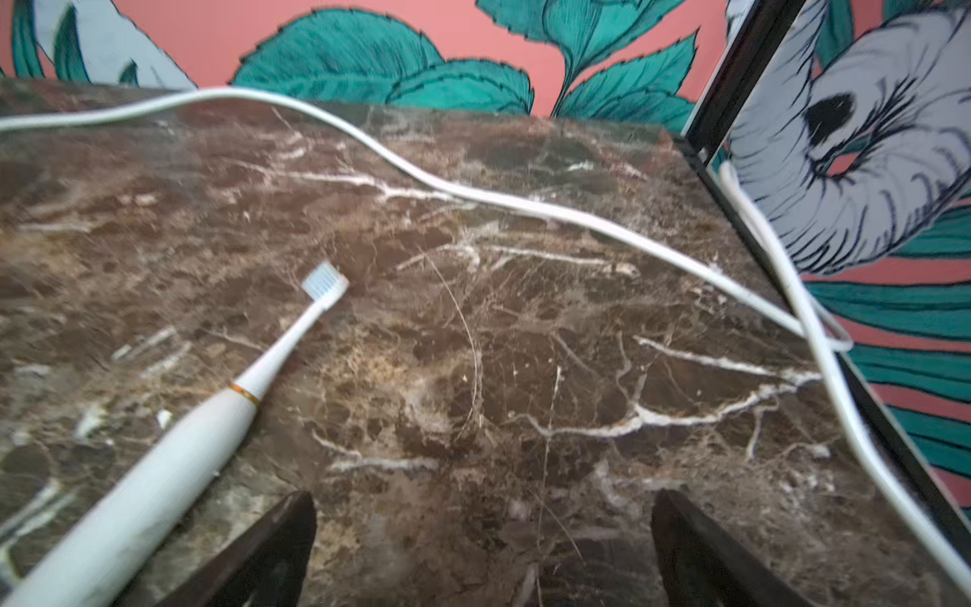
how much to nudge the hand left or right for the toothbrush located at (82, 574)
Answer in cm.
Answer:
13.7 centimeters to the left.
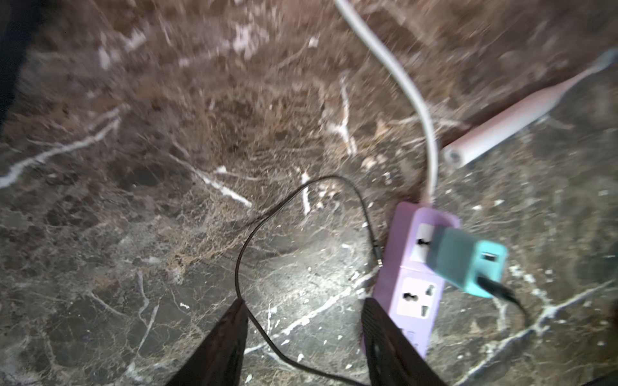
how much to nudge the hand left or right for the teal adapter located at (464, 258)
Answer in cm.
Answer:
12.2 centimeters to the right.
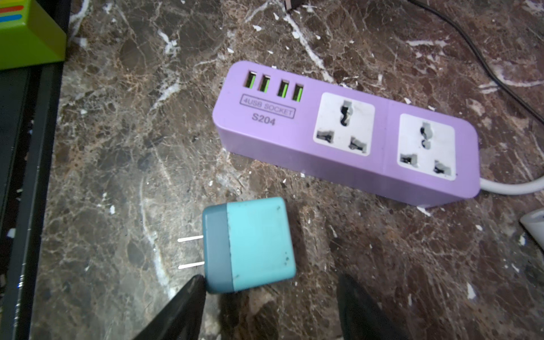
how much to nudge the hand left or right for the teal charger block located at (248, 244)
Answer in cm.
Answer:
1.2 centimeters to the left.
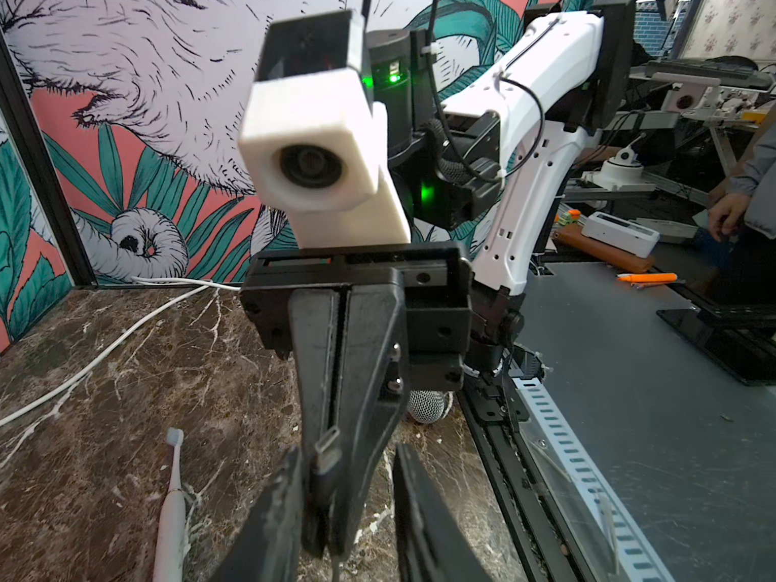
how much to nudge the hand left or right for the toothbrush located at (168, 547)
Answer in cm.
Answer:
17.0 centimeters to the left.
